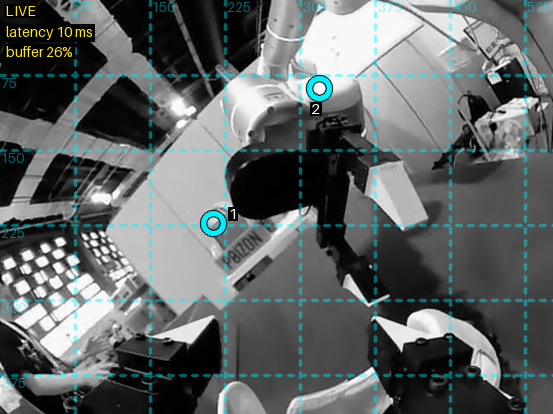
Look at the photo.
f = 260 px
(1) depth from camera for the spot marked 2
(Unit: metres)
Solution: It's roughly 0.35 m from the lens.
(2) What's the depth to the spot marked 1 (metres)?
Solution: About 1.88 m from the camera.
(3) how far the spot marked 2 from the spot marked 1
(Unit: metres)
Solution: It comes to 1.64 m.
